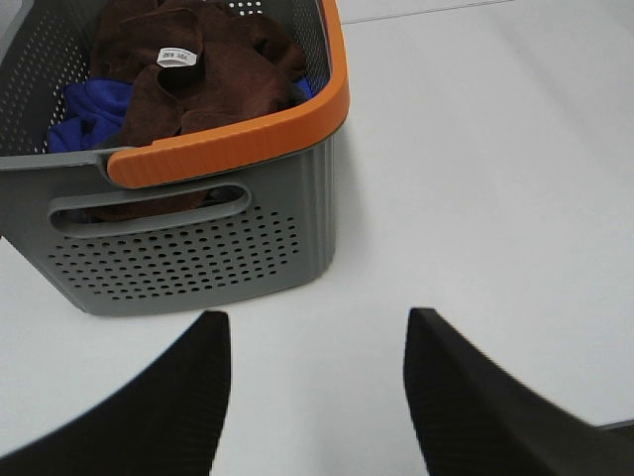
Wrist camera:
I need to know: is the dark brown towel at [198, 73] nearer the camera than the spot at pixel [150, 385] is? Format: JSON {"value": false}
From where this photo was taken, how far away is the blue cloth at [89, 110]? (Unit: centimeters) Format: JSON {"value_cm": 45.7}
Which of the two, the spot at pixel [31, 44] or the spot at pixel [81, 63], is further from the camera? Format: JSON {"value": "spot at pixel [81, 63]"}
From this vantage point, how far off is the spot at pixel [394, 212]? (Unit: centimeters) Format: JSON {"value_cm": 46.9}
